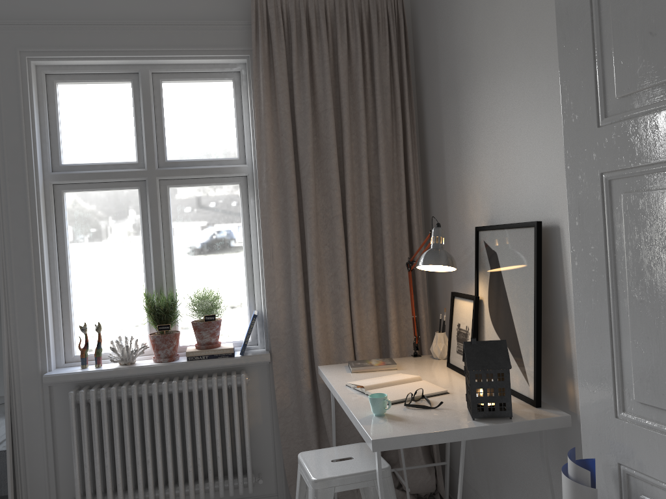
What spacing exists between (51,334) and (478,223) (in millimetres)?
2124

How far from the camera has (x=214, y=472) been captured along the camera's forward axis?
9.65ft

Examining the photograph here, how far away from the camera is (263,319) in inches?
119

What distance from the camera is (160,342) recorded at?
9.37 ft

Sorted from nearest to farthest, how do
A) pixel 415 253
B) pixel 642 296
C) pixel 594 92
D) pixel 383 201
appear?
pixel 642 296
pixel 594 92
pixel 415 253
pixel 383 201

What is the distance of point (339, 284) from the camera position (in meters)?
2.93

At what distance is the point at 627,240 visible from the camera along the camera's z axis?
1.35 m

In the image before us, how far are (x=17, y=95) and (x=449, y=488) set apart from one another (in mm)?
2942

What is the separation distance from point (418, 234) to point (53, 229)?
6.09 ft

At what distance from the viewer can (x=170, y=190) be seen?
3047mm

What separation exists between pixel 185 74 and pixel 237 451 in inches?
77.1

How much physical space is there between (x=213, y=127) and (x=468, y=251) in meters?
1.50

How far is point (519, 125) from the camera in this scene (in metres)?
2.08

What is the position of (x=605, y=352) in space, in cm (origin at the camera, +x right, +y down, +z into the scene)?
(68, 26, 144)

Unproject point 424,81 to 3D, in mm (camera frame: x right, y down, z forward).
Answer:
(478, -870, 3019)

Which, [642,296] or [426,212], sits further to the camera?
[426,212]

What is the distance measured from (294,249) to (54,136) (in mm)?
1350

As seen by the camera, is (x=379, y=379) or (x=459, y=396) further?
(x=379, y=379)

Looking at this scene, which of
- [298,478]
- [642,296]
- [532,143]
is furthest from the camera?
[298,478]

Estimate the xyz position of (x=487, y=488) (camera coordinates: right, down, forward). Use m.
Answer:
(0.69, 1.07, 2.56)

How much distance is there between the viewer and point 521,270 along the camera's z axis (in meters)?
2.01

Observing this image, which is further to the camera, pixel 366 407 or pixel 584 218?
pixel 366 407

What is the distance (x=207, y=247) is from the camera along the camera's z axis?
308cm
